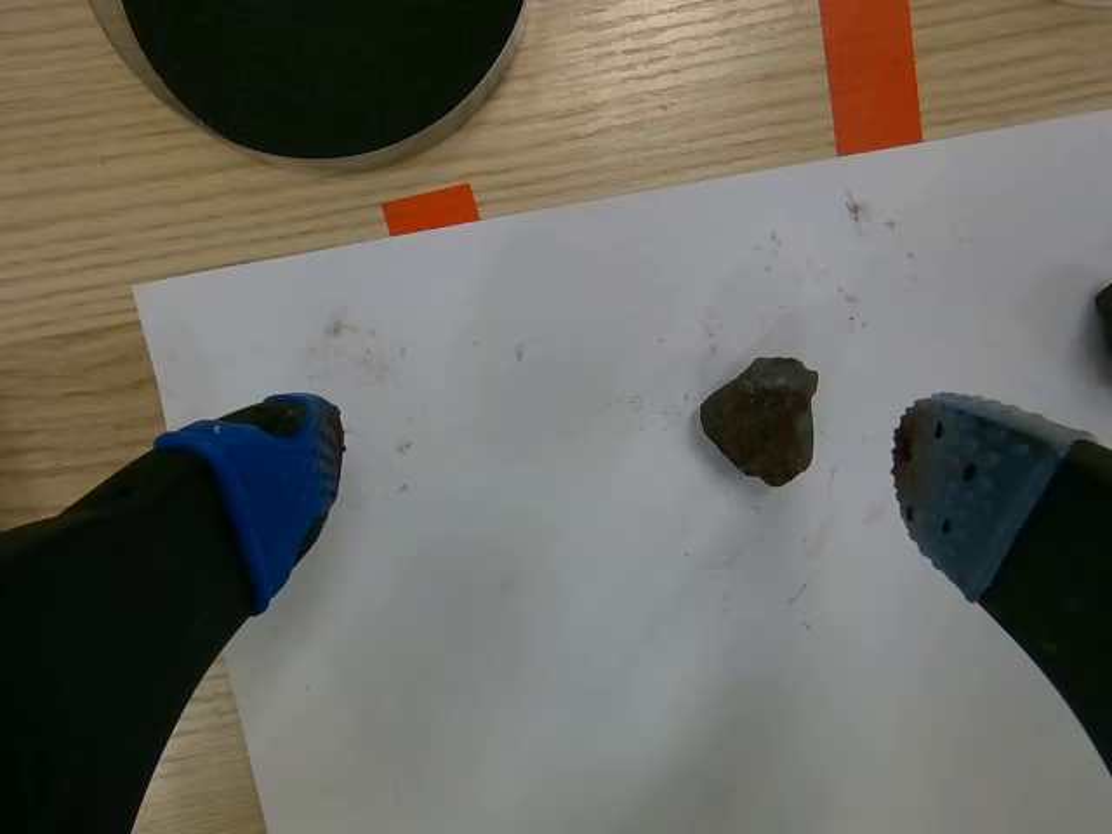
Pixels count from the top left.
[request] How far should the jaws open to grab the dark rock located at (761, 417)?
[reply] 2.7 cm
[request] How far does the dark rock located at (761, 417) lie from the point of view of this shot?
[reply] 14.3 cm
